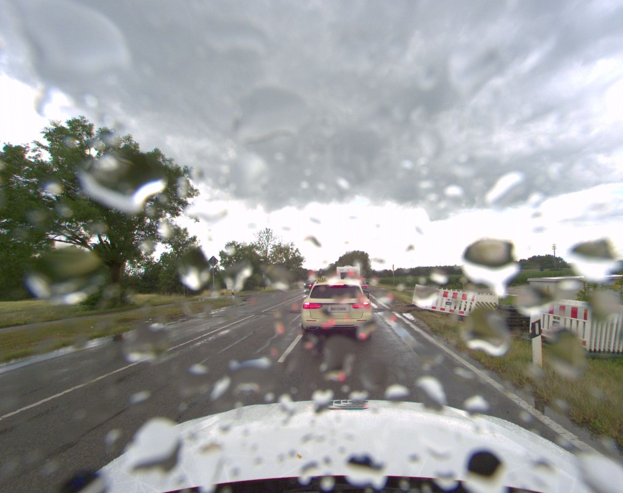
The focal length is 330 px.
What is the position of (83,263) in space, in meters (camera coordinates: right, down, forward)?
(-44.57, 3.61, 68.67)

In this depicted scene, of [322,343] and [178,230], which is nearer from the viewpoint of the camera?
[322,343]

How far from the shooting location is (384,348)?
22.2 feet

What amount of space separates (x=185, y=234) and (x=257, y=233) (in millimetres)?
37749

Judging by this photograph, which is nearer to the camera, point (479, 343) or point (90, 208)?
point (479, 343)

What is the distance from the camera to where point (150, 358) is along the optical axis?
673cm

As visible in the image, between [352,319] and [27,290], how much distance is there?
81.4m

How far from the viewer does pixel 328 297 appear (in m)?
7.67

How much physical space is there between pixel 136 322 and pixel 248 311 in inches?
192

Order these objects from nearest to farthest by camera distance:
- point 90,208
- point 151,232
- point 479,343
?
point 479,343 → point 90,208 → point 151,232

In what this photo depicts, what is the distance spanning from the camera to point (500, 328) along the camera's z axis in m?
9.63

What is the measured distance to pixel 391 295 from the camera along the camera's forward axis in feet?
91.2

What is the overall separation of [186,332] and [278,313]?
17.8ft

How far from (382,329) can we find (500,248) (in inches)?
591

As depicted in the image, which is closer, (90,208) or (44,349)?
(44,349)

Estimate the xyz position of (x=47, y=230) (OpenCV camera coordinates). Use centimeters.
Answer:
(-1480, -77, 1998)

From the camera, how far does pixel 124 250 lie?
2416cm

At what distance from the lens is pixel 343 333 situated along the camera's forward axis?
24.5 feet

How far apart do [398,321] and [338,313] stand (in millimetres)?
3752

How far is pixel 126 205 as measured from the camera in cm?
2378

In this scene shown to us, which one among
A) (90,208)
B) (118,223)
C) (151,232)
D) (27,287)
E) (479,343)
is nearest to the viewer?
(479,343)

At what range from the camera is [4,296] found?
6780 centimetres

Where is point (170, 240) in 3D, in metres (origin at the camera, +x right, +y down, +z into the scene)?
(-12.03, -0.44, 29.66)
